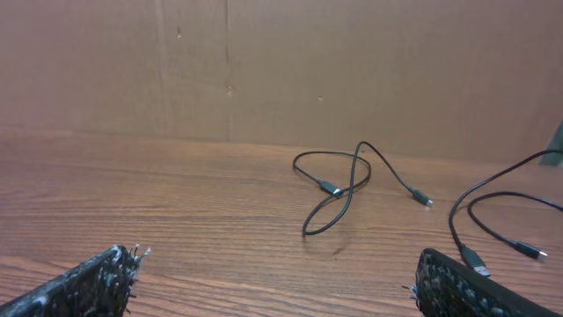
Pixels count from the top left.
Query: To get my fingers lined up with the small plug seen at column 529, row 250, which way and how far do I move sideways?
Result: 31.3 centimetres to the right.
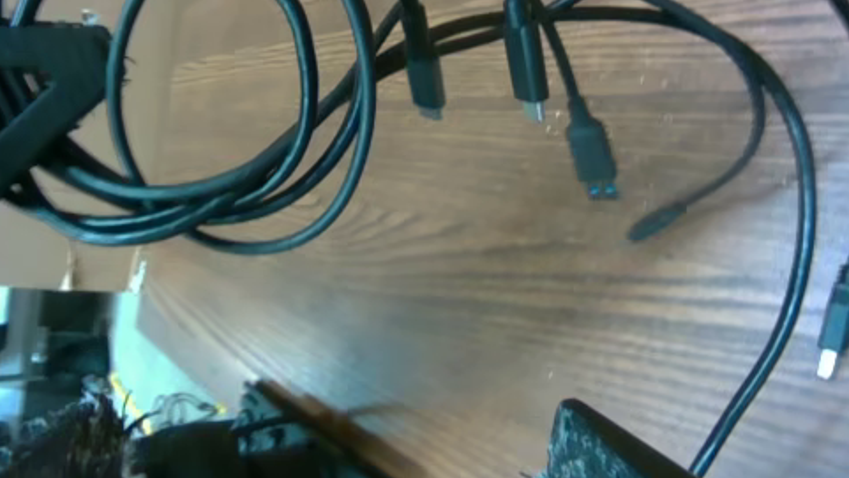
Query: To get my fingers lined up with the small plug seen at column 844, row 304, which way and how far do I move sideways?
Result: 21.2 centimetres to the right.
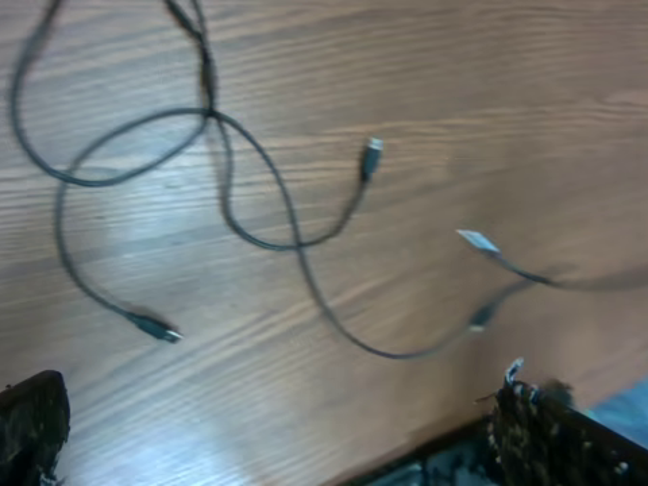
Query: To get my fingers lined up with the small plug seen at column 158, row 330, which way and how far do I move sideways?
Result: 11.3 centimetres to the left.
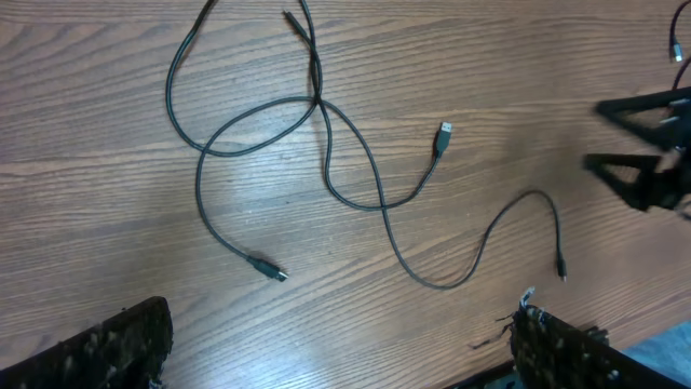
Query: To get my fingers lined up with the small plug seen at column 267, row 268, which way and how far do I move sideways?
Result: 8.7 centimetres to the left.
